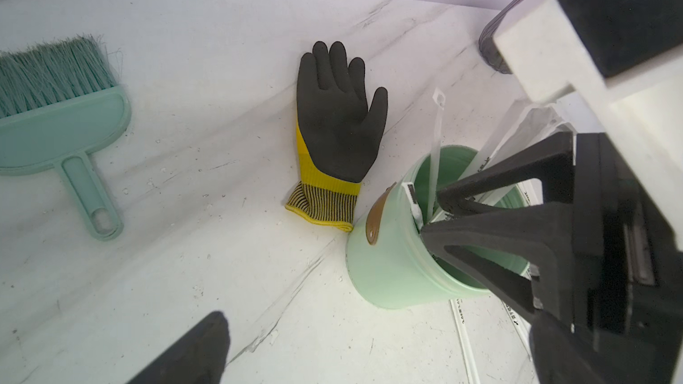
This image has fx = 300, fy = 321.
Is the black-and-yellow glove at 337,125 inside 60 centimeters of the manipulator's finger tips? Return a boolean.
True

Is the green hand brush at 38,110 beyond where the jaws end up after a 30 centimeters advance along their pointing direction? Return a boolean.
False

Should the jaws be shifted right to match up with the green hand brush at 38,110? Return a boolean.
False

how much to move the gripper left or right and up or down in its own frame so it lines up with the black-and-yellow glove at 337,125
5.5 centimeters left, 4.6 centimeters down

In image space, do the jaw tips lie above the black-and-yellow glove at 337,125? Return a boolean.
False

